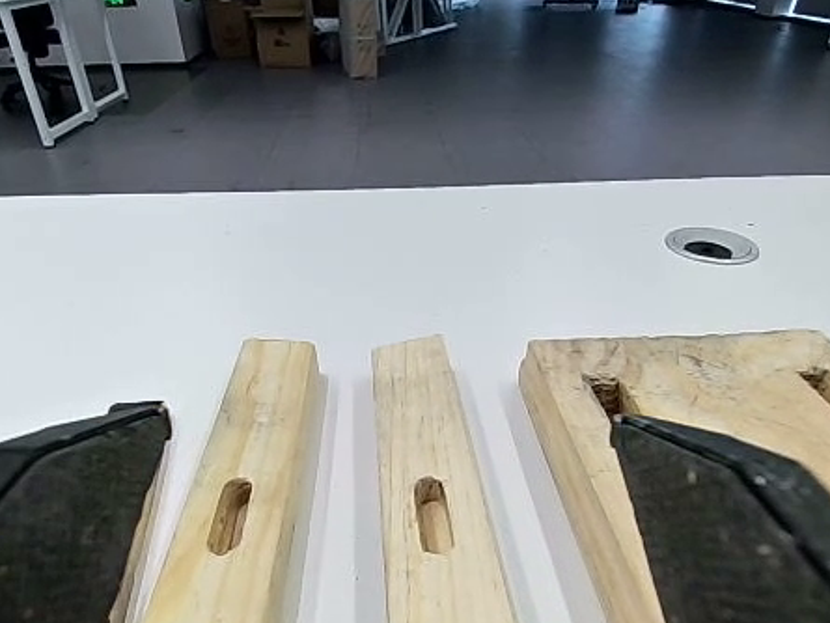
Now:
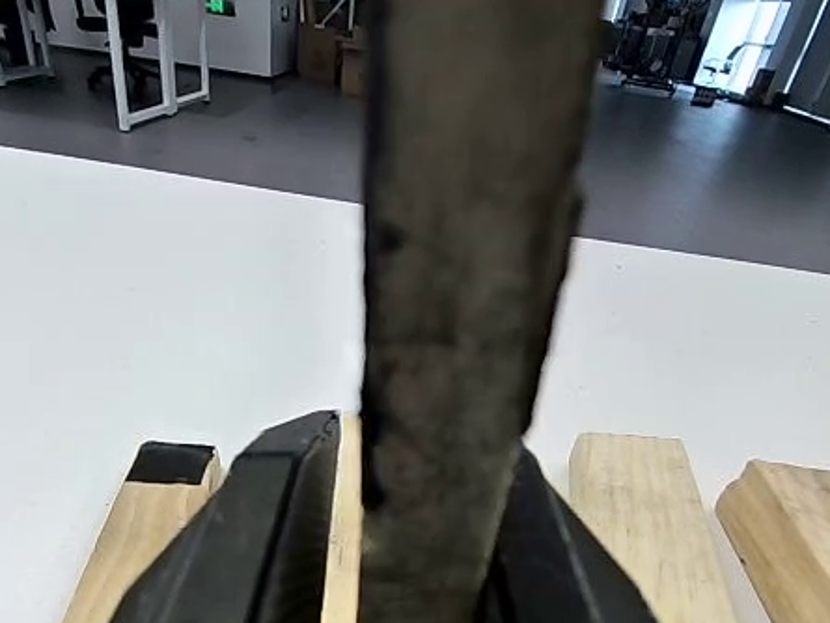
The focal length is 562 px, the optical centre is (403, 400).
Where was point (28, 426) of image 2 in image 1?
[7, 415]
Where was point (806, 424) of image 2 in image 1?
[613, 309]
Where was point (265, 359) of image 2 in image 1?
[182, 336]
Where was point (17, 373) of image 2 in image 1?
out of view
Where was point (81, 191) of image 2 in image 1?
[11, 225]
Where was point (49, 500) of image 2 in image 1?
hidden
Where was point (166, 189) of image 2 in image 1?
[85, 209]
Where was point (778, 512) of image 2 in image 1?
[539, 371]
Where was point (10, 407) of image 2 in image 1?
out of view
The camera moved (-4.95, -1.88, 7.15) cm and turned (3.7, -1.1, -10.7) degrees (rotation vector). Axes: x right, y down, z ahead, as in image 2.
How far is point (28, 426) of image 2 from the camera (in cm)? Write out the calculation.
In image 1: (7, 415)
Lens distortion: small
Without the rotation = (7, 415) rotated by (-3.7, 1.1, 10.7) degrees = (24, 379)
Parallax in y = 379 − 426 = -47 px
Pixels from centre = 379 − 400 = -21 px
Depth = (focal length × move down − pixels from centre × move ahead) ÷ parallax = (562 × (-1.88) − (-21) × 7.15) ÷ (-47) = (-1056.56 − (-150.15)) ÷ (-47) = -906.41 ÷ (-47) = 19.3 cm
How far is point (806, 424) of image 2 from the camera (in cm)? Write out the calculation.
In image 1: (613, 309)
Lens distortion: small
Without the rotation = (613, 309) rotated by (-3.7, 1.1, 10.7) degrees = (634, 387)
Parallax in x = 634 − 806 = -172 px
Pixels from centre = 634 − 403 = 231 px
Depth = (focal length × move right − pixels from centre × move ahead) ÷ parallax = (562 × (-4.95) − 231 × 7.15) ÷ (-172) = (-2781.9 − 1651.65) ÷ (-172) = -4433.55 ÷ (-172) = 25.8 cm
